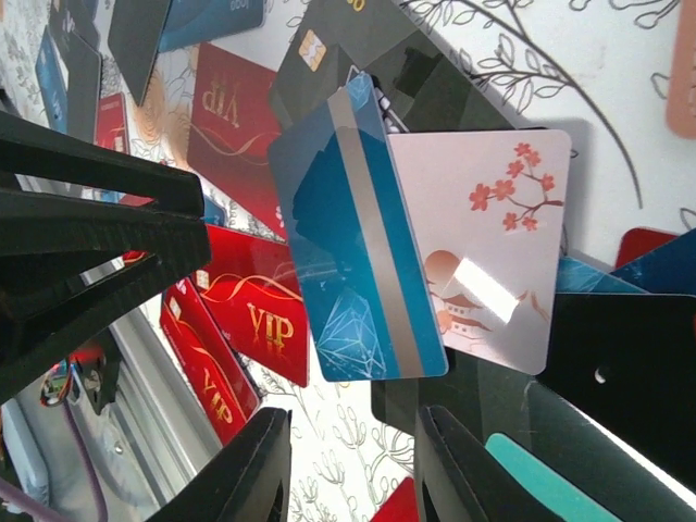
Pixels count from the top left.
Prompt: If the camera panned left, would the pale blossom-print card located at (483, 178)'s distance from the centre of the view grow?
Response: yes

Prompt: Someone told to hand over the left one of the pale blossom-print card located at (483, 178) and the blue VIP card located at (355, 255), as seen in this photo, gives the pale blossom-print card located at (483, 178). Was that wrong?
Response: yes

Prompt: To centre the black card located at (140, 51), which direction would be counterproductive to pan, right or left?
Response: right

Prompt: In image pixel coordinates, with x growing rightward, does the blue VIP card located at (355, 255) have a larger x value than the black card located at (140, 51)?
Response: yes

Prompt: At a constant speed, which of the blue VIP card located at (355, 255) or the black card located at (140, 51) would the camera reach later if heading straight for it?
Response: the black card

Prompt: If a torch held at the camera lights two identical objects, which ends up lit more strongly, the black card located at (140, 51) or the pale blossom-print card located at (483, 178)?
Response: the pale blossom-print card

